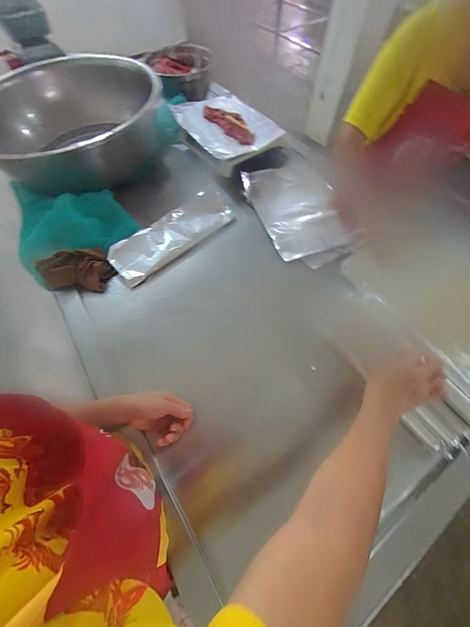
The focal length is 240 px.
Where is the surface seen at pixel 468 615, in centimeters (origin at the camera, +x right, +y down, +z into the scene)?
(98.7, 127.7, 100.0)

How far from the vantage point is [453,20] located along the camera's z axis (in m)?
0.520

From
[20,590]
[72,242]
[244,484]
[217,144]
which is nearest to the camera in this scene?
[20,590]

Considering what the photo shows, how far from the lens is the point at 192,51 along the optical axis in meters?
1.050

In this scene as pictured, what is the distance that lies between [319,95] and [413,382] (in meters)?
2.666

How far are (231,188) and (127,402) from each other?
0.782 m

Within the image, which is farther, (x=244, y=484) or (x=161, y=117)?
(x=161, y=117)

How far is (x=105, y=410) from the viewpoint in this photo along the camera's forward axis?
45.9 centimetres

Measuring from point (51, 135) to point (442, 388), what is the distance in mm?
1409

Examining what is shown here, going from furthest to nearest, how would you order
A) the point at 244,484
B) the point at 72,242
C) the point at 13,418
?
the point at 72,242 > the point at 244,484 > the point at 13,418

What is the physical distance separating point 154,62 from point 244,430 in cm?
147.6

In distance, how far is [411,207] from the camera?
845 mm

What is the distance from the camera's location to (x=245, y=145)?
0.842m

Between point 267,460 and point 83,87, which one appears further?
point 83,87

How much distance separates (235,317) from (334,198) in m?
0.583

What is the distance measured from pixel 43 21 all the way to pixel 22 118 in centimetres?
37.6

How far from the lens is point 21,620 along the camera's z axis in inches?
5.00

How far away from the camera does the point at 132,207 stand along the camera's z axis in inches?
40.41

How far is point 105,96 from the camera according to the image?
886 mm

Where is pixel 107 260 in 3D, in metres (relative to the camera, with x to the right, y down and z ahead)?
(-0.371, -0.154, 0.687)

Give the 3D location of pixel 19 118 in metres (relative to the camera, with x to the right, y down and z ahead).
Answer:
(-0.764, -0.690, 0.837)

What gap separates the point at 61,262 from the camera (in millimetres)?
647

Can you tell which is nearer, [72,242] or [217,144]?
[72,242]
